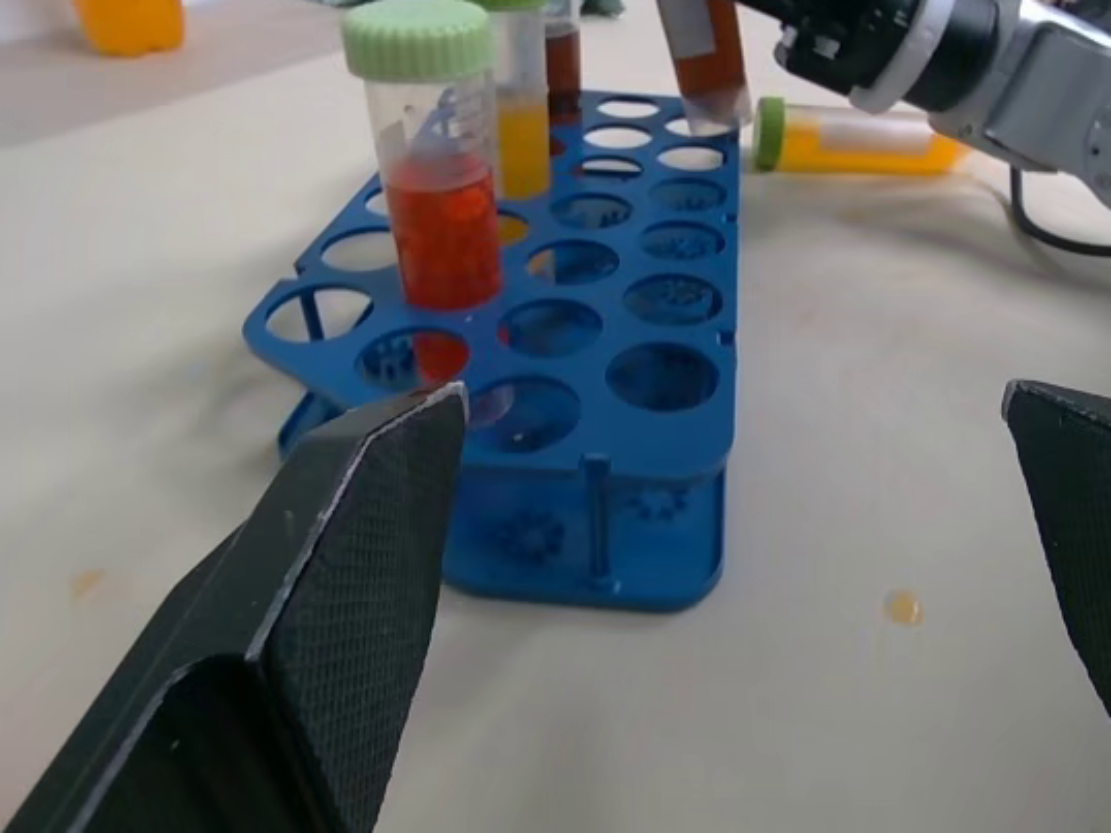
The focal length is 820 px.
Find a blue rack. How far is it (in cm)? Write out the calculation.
Position in the image: (599, 373)
Edge pixels: (248, 344), (733, 354)
Size in pixels = sqrt((733 - 248)**2 + (354 - 344)**2) = 485 px
True size ~ 12.3 cm
Depth = focal length * true size / size in pixels = 820 * 12.3 / 485 = 20.8 cm
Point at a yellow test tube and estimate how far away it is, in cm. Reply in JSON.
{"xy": [796, 139], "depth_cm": 39.8}
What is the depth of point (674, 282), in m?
0.240
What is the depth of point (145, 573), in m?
0.197
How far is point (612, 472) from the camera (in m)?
0.172
